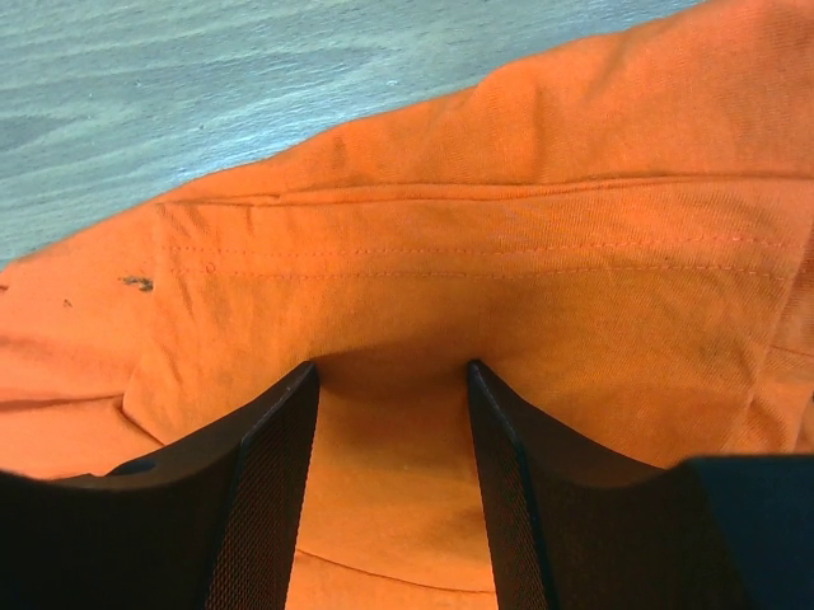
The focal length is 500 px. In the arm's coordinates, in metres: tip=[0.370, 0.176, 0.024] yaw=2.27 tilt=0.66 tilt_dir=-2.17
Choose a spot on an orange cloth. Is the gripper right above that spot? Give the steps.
Orange cloth: pixel (586, 223)
Where the gripper would land: (390, 373)
Error right in the image ≈ 0.054 m
Error up in the image ≈ 0.045 m
Image right, in the arm's axes = (cos(yaw), sin(yaw)) = (cos(2.27), sin(2.27)) = (-0.644, 0.765)
Image up, in the arm's axes = (-sin(yaw), cos(yaw)) = (-0.765, -0.644)
Move = error right · image right + error up · image up = 0.054 · (-0.644, 0.765) + 0.045 · (-0.765, -0.644) = (-0.069, 0.012) m
Target = tip + move = (0.370, 0.176) + (-0.069, 0.012) = (0.301, 0.188) m
Length of the move = √((-0.069)² + 0.012²) = 0.070 m
Lined up (within 0.02 m)? 0.070 ≥ 0.02, so no
